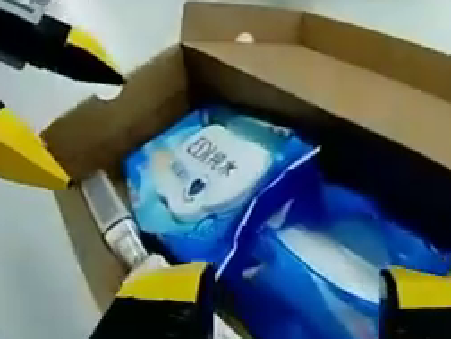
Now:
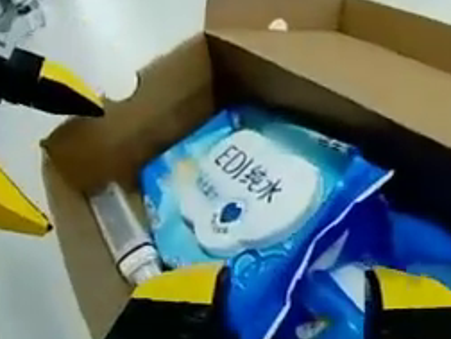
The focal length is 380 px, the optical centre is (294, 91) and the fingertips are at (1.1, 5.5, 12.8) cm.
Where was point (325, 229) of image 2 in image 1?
[264, 190]
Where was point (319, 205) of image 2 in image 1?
[264, 174]
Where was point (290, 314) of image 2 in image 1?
[237, 257]
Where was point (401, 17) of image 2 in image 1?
[353, 31]
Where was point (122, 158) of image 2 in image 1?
[108, 150]
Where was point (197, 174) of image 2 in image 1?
[172, 161]
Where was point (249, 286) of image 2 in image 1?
[207, 238]
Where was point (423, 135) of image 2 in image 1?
[360, 125]
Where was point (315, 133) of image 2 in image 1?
[267, 123]
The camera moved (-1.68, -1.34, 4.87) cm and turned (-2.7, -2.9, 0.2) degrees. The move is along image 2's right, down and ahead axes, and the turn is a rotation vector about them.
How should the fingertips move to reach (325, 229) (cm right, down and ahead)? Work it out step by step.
Match in image 1: (264, 190)
Lens distortion: small
Without the rotation = (264, 190) rotated by (2.7, 2.9, -0.2) degrees = (284, 171)
Disparity in y = 171 - 229 = -58 px
Pixels from centre = 171 - 91 = 80 px
Depth = (focal length * move down - pixels from centre * move ahead) / disparity = (380 * (-1.34) - 80 * 4.87) / (-58) = (-509.2 - 389.6) / (-58) = -898.8 / (-58) = 15.5 cm
Right of the camera: about 1.3 cm
Down from the camera: about 5.9 cm
Offset = (right, down, depth) - fingertips = (1.3, 5.9, 15.5) - (1.1, 5.5, 12.8) = (0.2, 0.4, 2.7) cm
Is that point where the fingertips would close? no
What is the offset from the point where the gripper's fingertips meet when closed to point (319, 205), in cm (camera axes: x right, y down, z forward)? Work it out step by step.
Match in image 1: (264, 174)
Lens distortion: small
Without the rotation = (264, 174) rotated by (2.7, 2.9, -0.2) degrees = (284, 155)
Disparity in y = 155 - 205 = -50 px
Pixels from centre = 155 - 91 = 64 px
Depth = (focal length * move down - pixels from centre * move ahead) / disparity = (380 * (-1.34) - 64 * 4.87) / (-50) = (-509.2 - 311.68) / (-50) = -820.88 / (-50) = 16.4 cm
Right of the camera: about 1.1 cm
Down from the camera: about 5.1 cm
Offset = (right, down, depth) - fingertips = (1.1, 5.1, 16.4) - (1.1, 5.5, 12.8) = (0.0, -0.4, 3.6) cm
Is that point where the fingertips would close? no
